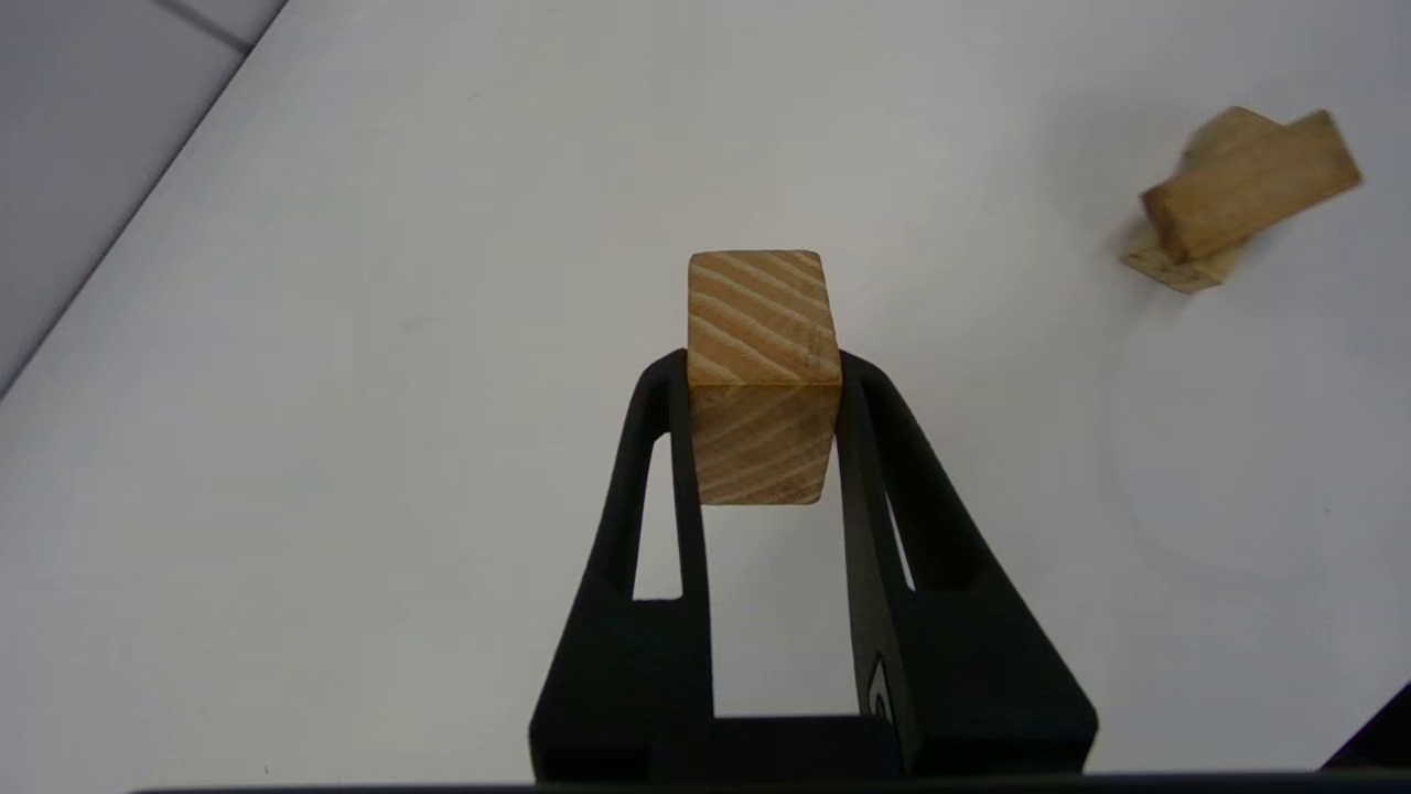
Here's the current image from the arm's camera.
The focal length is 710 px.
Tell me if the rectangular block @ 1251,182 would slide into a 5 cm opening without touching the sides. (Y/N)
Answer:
Y
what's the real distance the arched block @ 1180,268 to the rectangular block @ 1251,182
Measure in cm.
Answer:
3.6 cm
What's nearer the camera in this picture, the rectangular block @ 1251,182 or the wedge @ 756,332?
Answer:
the wedge
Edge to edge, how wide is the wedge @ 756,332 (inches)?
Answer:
1.0 in
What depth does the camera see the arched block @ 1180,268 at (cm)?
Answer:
26.8 cm
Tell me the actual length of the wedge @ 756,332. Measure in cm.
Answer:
4.8 cm
